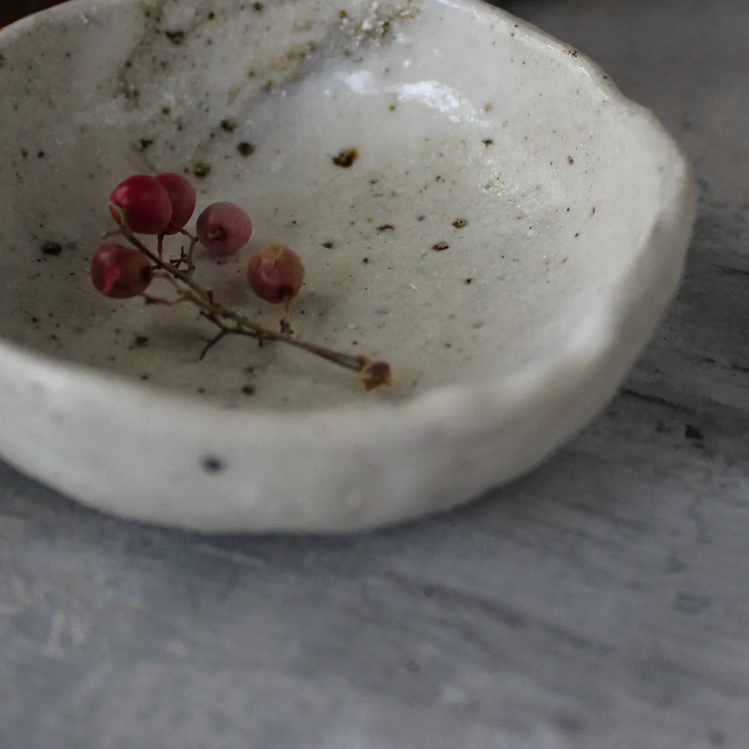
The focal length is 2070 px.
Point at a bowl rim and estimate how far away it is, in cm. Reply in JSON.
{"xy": [306, 421], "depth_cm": 16.5}
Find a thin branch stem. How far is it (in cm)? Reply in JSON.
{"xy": [249, 324], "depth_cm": 19.0}
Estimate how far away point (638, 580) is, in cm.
18.3
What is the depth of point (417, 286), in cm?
20.3
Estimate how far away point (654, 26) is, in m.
0.26
